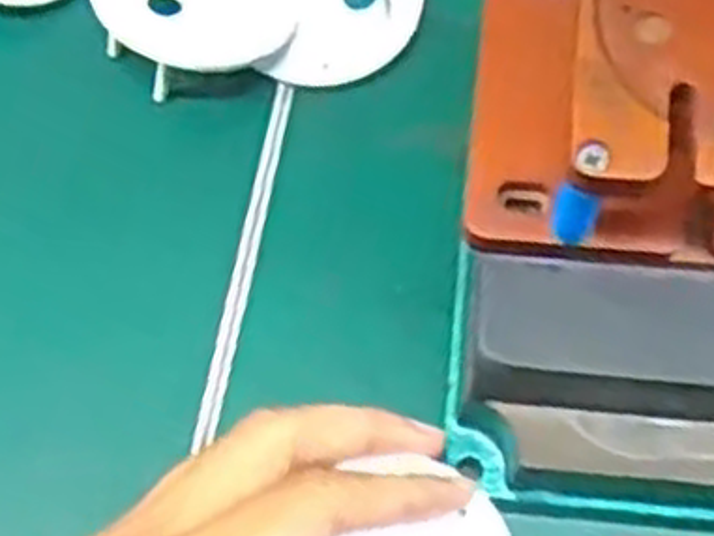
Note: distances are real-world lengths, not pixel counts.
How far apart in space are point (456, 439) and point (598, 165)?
103 mm

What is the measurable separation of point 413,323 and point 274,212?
2.13 inches

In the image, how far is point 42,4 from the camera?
0.428m

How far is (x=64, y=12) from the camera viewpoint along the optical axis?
17.05 inches

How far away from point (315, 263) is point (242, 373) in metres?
0.042

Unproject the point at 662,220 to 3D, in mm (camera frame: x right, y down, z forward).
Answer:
(73, -11, 310)

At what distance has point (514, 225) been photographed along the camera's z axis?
1.043ft

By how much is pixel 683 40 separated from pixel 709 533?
13.4cm

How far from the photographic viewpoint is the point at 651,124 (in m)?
0.283

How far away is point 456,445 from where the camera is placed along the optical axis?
1.159ft

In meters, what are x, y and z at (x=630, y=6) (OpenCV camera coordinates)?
(0.061, -0.058, 0.298)

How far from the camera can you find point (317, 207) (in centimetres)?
39.8

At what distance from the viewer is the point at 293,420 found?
321mm

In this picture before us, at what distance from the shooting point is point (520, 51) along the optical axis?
1.091 ft

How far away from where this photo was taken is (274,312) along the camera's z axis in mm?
384

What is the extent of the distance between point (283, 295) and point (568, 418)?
0.327 ft

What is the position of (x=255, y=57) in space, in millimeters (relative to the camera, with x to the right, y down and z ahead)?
(-32, -65, 405)
